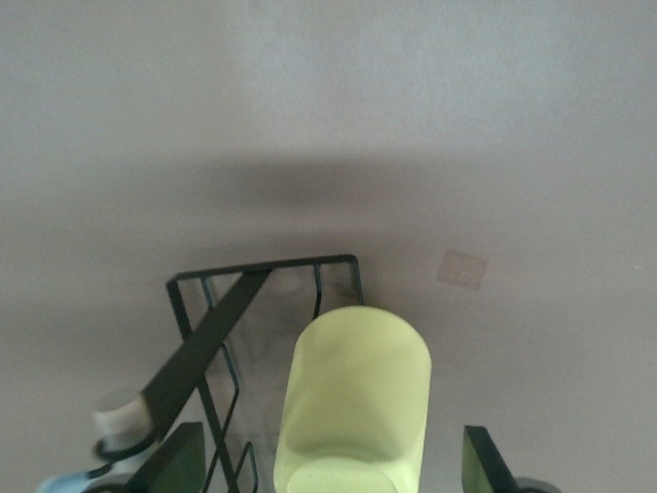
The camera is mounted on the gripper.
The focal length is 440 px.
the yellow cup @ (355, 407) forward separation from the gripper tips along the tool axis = 0.6 in
